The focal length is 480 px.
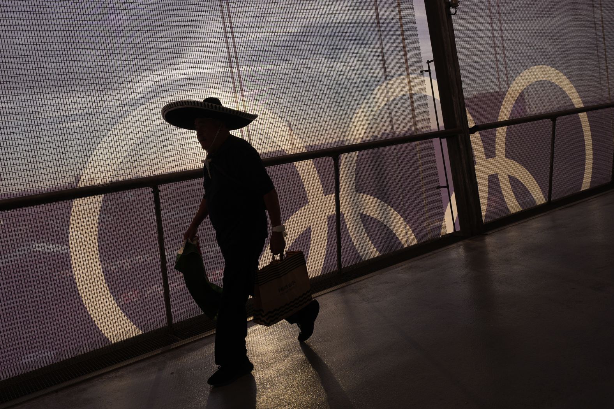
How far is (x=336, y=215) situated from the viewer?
394 cm

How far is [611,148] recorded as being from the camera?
6191mm

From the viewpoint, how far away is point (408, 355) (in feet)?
7.48

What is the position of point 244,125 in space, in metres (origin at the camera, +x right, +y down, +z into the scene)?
(-0.35, -0.44, 2.66)

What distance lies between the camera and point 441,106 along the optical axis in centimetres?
471

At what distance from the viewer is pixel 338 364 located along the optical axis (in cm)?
231

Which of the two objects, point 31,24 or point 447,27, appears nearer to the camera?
point 31,24

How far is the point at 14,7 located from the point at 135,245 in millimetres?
1652

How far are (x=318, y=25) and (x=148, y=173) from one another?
202 cm

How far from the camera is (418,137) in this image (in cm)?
426

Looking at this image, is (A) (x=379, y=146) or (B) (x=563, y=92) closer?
(A) (x=379, y=146)

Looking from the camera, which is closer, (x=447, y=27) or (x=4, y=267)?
(x=4, y=267)

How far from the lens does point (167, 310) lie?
3168 mm

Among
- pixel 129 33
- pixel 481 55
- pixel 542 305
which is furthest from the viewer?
pixel 481 55

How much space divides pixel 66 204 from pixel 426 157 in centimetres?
323

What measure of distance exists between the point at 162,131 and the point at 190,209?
59 cm

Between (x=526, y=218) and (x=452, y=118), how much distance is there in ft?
4.53

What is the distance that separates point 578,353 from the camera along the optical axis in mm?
2021

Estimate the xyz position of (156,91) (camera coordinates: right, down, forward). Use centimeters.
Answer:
(-106, -80, 335)

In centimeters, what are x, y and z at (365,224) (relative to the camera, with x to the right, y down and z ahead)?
(52, 18, 425)

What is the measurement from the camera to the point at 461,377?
1.98m

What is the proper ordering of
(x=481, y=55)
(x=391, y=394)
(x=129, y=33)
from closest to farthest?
1. (x=391, y=394)
2. (x=129, y=33)
3. (x=481, y=55)

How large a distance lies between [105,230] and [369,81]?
265 centimetres
